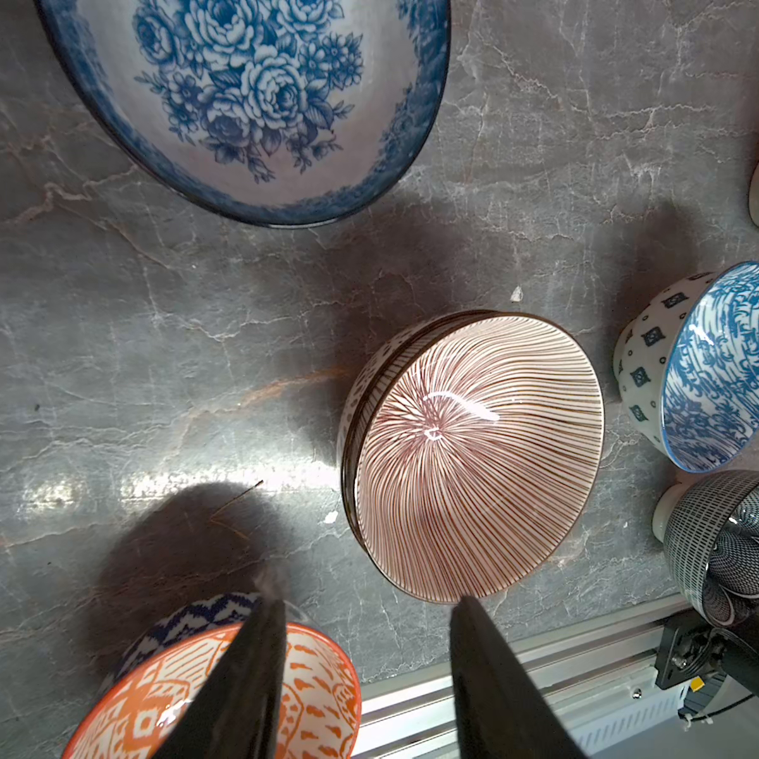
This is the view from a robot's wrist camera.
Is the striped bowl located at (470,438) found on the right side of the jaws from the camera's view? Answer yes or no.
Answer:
yes
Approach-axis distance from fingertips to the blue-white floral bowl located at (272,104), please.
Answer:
Approximately 13.4 cm.
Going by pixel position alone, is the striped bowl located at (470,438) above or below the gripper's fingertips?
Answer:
In the frame, the striped bowl located at (470,438) is above the gripper's fingertips.
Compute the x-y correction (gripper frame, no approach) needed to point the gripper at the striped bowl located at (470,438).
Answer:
Shift 5.3 cm right and 3.6 cm down.
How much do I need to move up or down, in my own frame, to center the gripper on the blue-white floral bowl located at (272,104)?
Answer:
Looks like 10.2 cm up.
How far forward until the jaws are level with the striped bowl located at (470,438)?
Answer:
11.8 cm or so.
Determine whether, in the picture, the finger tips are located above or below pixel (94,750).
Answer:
In the picture, the finger tips are above pixel (94,750).
